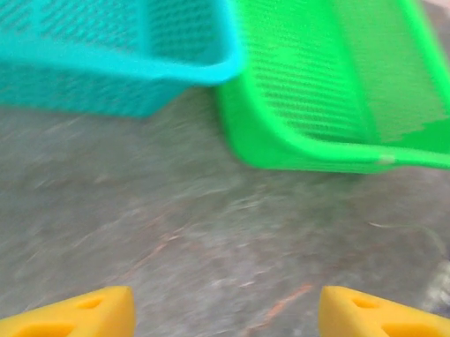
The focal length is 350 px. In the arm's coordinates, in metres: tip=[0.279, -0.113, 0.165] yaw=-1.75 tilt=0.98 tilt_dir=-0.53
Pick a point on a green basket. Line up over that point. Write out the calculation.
Green basket: pixel (346, 86)
Spot straight below the gripper: (117, 324)
Gap right in the picture: about 0.249 m
Gap up in the picture: about 0.279 m
Picture right, in the arm's axes = (cos(yaw), sin(yaw)) = (cos(-1.75), sin(-1.75)) = (-0.178, -0.984)
Picture up, in the arm's axes = (-sin(yaw), cos(yaw)) = (0.984, -0.178)
Move = gap right * picture right + gap up * picture up = 0.249 * (-0.178, -0.984) + 0.279 * (0.984, -0.178) = (0.230, -0.295) m
Goal = tip + move = (0.279, -0.113) + (0.230, -0.295) = (0.509, -0.408) m
Length of the move = sqrt(0.230^2 + (-0.295)^2) = 0.374 m
Lined up already (within 0.02 m)? 0.374 >= 0.02, so no
